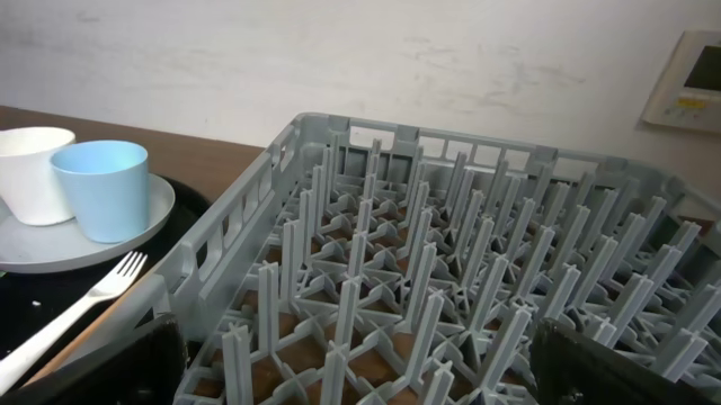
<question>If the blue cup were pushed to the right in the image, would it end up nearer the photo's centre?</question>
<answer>yes</answer>
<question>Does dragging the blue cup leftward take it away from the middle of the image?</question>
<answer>yes</answer>
